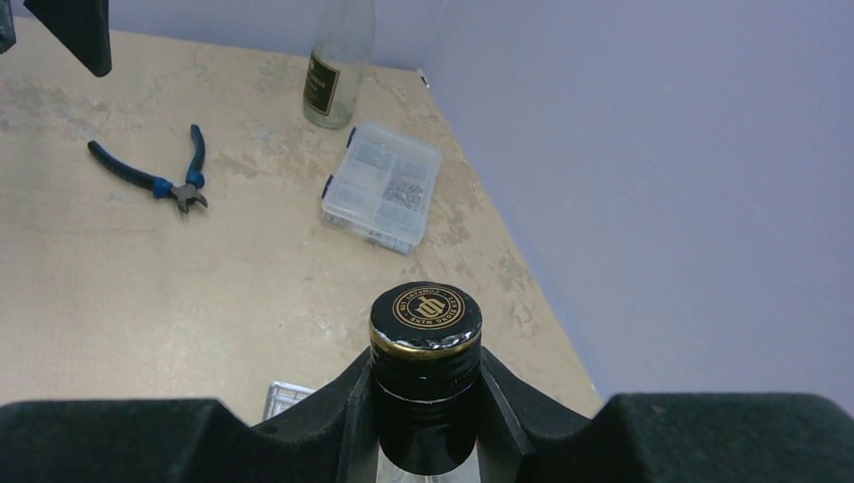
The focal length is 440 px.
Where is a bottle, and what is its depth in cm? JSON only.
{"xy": [342, 47], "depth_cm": 59.9}
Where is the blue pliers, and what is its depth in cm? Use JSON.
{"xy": [185, 193], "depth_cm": 50.6}
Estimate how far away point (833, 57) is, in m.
0.37
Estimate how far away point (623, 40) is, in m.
0.53
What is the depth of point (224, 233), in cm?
51.4
